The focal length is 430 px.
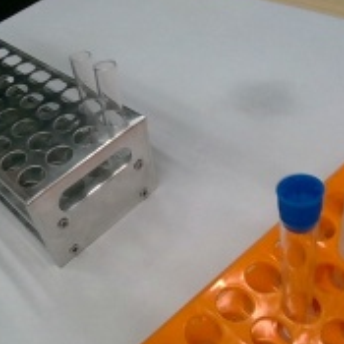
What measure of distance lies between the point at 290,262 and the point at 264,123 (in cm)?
21.8

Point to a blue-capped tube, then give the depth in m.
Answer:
(299,238), 0.176 m

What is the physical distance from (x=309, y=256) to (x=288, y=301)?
1.43 inches

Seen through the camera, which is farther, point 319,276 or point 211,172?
point 211,172

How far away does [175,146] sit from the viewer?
37.9 centimetres

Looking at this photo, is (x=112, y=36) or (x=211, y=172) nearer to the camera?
(x=211, y=172)

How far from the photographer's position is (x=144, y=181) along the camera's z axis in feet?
1.079

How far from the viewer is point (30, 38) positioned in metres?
0.557

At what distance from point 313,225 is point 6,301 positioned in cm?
21.6

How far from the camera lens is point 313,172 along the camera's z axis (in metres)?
0.344

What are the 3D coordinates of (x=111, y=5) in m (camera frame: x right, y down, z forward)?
(-0.085, -0.230, 0.590)

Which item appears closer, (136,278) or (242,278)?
(242,278)

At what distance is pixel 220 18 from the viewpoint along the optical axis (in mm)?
524

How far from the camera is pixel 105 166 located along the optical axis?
30.1 cm

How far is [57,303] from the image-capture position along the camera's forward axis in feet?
0.924

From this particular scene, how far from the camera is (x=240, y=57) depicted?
46.3 cm

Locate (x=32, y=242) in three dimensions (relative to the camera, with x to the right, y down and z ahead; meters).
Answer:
(-0.109, 0.055, 0.320)

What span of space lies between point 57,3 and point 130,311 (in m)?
0.508
